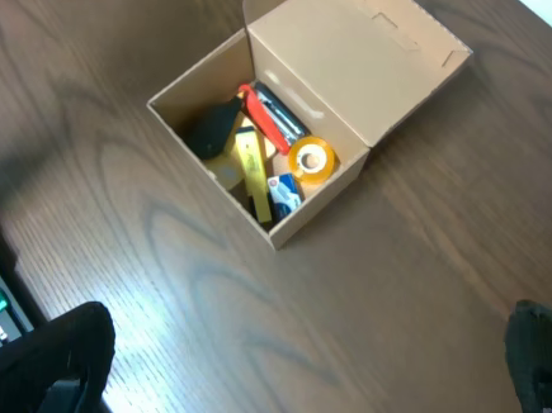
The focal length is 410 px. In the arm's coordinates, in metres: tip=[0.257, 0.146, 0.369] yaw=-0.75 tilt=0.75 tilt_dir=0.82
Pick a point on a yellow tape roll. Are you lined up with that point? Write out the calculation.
Yellow tape roll: pixel (311, 157)
Spot straight below the gripper: (300, 324)
Gap right in the picture ≈ 0.010 m
Gap up in the picture ≈ 0.193 m
Picture right, in the arm's axes = (cos(yaw), sin(yaw)) = (cos(-0.75), sin(-0.75)) = (0.732, -0.682)
Picture up, in the arm's axes = (-sin(yaw), cos(yaw)) = (0.682, 0.732)
Move = gap right * picture right + gap up * picture up = 0.010 * (0.732, -0.682) + 0.193 * (0.682, 0.732) = (0.139, 0.134) m
Goal = tip + move = (0.257, 0.146) + (0.139, 0.134) = (0.396, 0.280) m
Distance to move = sqrt(0.139^2 + 0.134^2) = 0.193 m
Lined up (within 0.02 m)? 0.193 >= 0.02, so no
